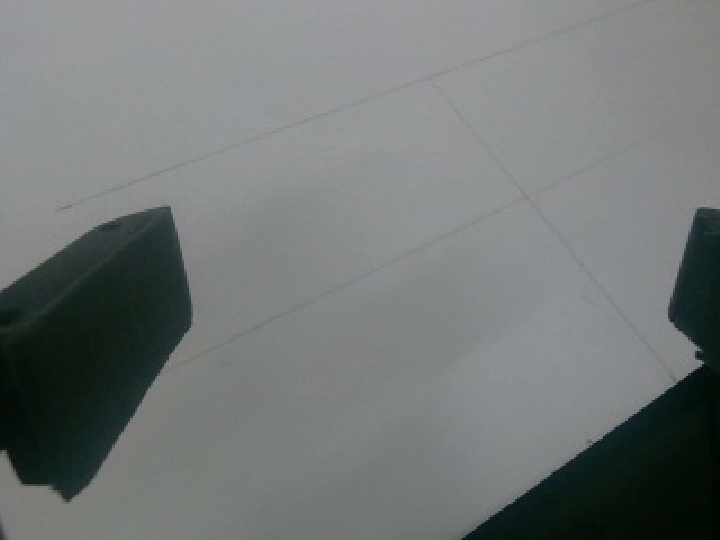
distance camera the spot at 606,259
22.5 cm
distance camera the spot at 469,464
18.3 cm
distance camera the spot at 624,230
23.3 cm
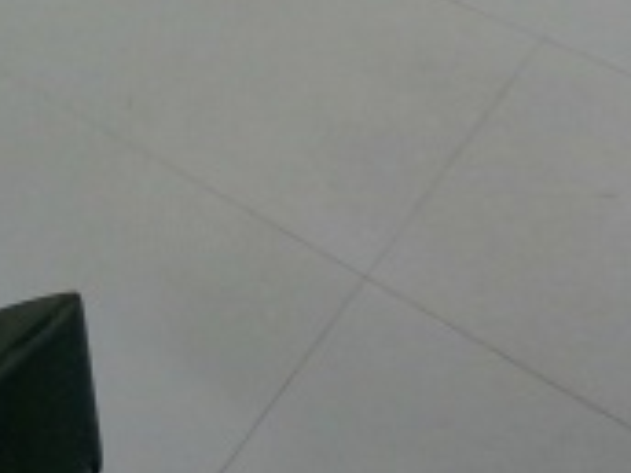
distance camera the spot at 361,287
20.7 cm
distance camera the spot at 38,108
25.6 cm
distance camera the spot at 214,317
21.0 cm
